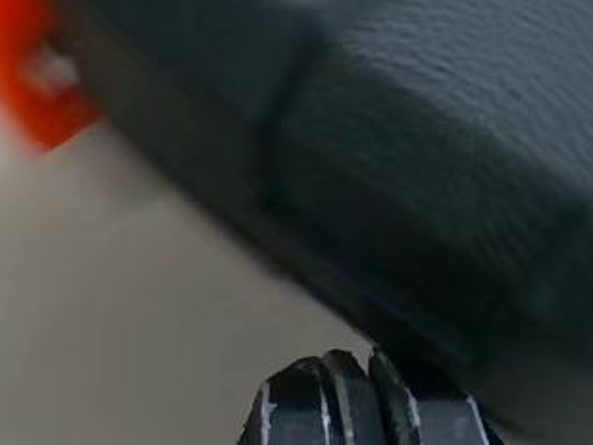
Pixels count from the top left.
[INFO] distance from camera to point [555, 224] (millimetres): 63
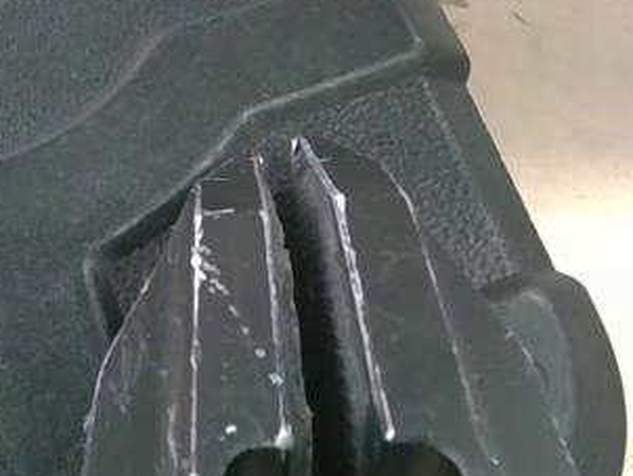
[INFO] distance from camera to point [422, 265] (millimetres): 73
